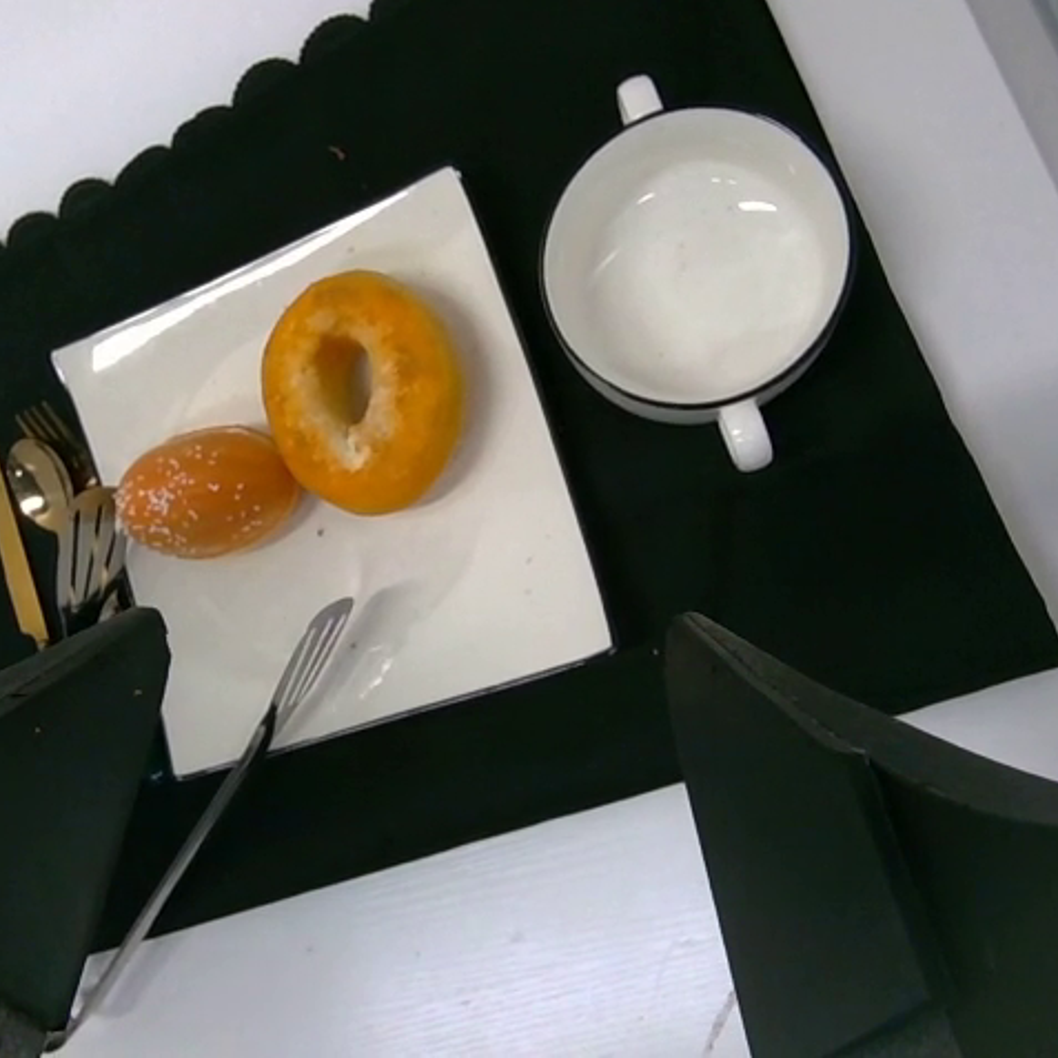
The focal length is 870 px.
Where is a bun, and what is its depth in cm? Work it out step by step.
Pixel: (209, 491)
Opposite edges: (121, 515), (289, 473)
Size in pixels = √((289 - 121)² + (515 - 473)²) = 173 px
Real size ≈ 7.3 cm
Distance = focal length × real size / size in pixels = 870 × 7.3 / 173 = 36.7 cm
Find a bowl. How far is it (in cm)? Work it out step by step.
Pixel: (702, 256)
Opposite edges: (696, 109), (696, 422)
Size in pixels = 422 - 109 = 313 px
Real size ≈ 11.0 cm
Distance = focal length × real size / size in pixels = 870 × 11.0 / 313 = 30.6 cm
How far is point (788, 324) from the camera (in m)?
0.316
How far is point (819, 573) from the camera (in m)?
0.328
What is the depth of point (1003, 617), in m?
0.306
